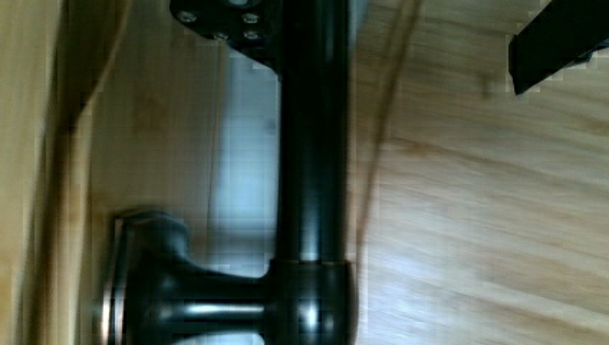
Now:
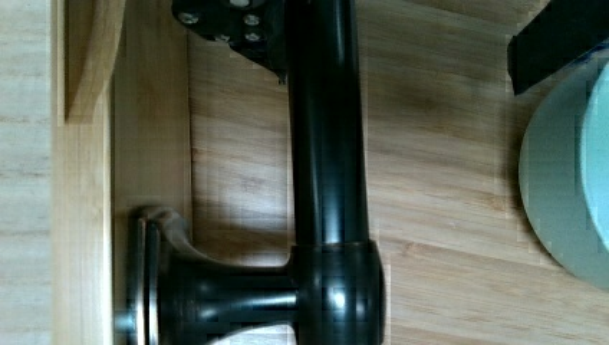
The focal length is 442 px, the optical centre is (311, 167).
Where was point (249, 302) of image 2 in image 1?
moved
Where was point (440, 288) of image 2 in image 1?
out of view
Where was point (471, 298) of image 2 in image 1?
out of view
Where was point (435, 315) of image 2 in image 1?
out of view
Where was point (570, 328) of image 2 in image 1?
out of view
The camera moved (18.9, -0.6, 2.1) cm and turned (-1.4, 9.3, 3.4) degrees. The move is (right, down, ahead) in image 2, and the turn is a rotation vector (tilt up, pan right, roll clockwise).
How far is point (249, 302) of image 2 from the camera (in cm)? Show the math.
In image 1: it moved, so can't triangulate
Depth by eye ≈ 9.4 cm
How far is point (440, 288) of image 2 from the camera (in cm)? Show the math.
In image 1: out of view, so can't triangulate
Depth by eye ≈ 19.9 cm
